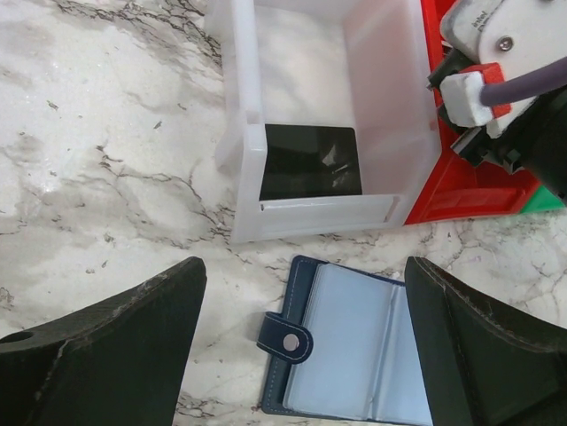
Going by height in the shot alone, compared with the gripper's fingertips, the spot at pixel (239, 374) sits lower.
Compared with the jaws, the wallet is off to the right.
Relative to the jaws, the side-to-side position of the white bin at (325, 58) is 0.009 m to the right.
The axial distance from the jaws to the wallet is 0.023 m.
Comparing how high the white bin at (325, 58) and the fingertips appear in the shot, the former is higher.
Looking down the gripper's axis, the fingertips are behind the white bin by 0.202 m.
